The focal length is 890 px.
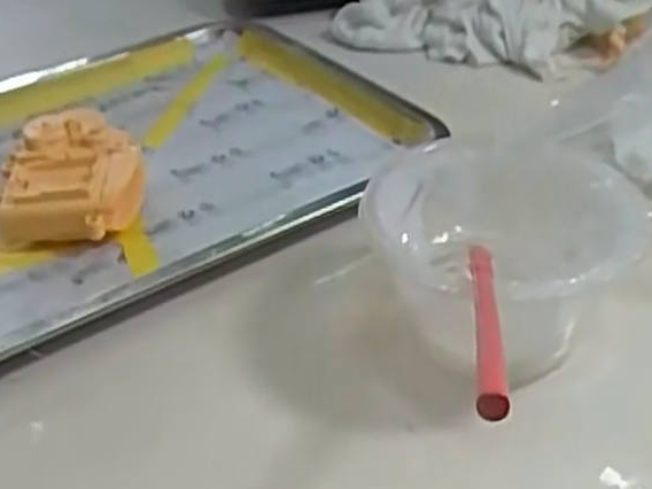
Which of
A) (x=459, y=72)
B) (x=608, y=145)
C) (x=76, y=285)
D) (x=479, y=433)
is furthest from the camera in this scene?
(x=459, y=72)

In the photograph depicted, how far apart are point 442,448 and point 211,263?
0.464 ft

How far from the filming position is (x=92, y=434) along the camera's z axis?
371mm

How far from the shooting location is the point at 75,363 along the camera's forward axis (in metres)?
0.40

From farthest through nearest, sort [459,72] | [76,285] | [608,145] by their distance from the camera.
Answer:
[459,72] → [608,145] → [76,285]

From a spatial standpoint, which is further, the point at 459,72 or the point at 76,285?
the point at 459,72

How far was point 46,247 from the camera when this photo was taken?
0.45m

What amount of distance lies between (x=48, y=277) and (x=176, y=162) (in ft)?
0.38

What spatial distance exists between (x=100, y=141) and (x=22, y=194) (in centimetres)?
5.5

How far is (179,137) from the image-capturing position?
1.801ft

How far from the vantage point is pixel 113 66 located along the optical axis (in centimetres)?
62.6

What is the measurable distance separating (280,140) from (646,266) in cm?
22.3

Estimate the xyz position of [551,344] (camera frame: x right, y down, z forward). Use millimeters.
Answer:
(95, 42, 373)

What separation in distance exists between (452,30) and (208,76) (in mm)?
178

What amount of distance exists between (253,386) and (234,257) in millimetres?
70

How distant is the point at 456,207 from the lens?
1.356 feet

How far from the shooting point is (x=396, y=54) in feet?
2.09

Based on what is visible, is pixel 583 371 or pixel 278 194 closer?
pixel 583 371

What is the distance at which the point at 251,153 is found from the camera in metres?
0.53

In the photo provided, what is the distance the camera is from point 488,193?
1.365ft

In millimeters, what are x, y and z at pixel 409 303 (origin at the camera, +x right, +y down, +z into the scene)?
(36, 25, 382)

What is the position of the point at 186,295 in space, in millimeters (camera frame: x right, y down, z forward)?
(-67, 25, 426)

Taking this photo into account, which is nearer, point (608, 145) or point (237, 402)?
point (237, 402)
